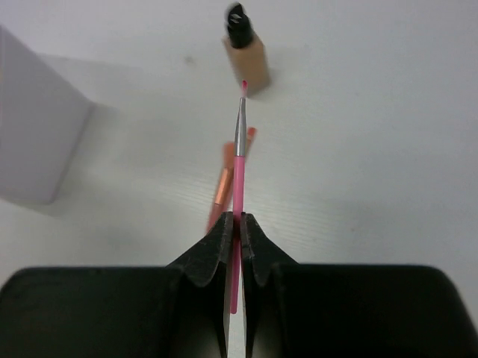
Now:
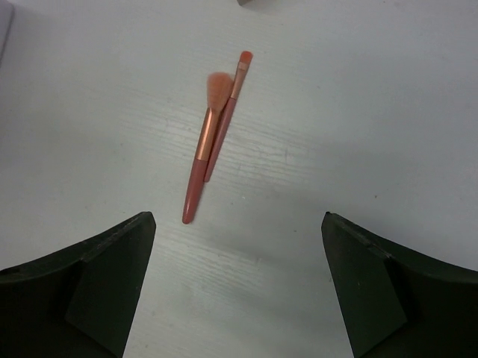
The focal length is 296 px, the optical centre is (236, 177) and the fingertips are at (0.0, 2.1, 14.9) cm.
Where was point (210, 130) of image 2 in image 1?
[225, 182]
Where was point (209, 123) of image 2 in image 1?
[224, 177]
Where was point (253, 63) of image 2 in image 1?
[257, 135]
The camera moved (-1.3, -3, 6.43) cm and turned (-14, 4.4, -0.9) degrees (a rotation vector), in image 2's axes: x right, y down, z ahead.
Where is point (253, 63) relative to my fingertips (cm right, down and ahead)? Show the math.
Same point in image 1: (257, 135)
Lens distortion: small
Corrected for the turn = (257, 135) rotated by (14, -4.4, 0.9) degrees = (236, 57)
Disparity in x = 236 − 253 = -17 px
Pixels from centre = 236 − 236 = 0 px
Depth = (focal length × move right − pixels from centre × move ahead) / disparity = (296 × (-1.3) − 0 × 6.43) / (-17) = (-384.8 − 0) / (-17) = -384.8 / (-17) = 22.6 cm
Right of the camera = (x − centre x) × depth / focal length = (253 − 236) × 22.6 / 296 = 1.3 cm
Down from the camera = (y − centre y) × depth / focal length = (63 − 177) × 22.6 / 296 = -8.7 cm
Offset = (right, down, depth) − fingertips = (1.3, -8.7, 22.6) − (0.0, 2.1, 14.9) = (1.3, -10.8, 7.7) cm
Between the fingers? no
